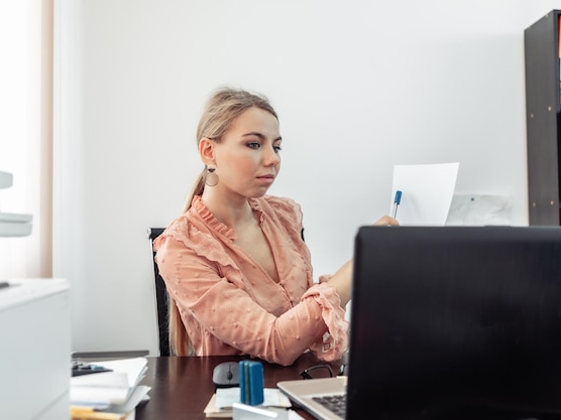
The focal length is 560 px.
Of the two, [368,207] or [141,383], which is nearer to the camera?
[141,383]

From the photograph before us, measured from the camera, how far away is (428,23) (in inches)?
102

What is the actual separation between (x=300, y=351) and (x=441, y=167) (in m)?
1.13

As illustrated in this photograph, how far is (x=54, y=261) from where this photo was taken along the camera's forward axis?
2.12m

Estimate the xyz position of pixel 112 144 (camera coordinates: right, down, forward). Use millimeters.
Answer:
(-729, -285, 2440)

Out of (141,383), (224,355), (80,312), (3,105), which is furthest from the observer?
(80,312)

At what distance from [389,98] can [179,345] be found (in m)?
1.59

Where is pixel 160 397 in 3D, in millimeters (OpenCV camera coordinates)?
(-198, 312, 933)

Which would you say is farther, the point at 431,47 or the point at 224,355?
the point at 431,47

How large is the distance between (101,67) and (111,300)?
3.31ft

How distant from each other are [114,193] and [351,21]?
4.32ft

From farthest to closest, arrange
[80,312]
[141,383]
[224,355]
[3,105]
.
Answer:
1. [80,312]
2. [3,105]
3. [224,355]
4. [141,383]

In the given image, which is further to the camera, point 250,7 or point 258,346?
point 250,7

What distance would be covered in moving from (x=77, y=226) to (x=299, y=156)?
1.00 metres

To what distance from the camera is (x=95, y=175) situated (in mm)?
2429

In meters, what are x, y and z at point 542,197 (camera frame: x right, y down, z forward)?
(1.15, -0.05, 2.45)

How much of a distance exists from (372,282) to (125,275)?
2050 mm

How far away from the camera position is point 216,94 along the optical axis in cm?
153

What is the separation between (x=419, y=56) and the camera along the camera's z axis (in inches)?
102

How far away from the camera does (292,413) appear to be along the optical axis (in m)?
0.83

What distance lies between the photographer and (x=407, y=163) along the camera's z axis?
102 inches

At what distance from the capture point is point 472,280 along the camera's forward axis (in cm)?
59

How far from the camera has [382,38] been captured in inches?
101
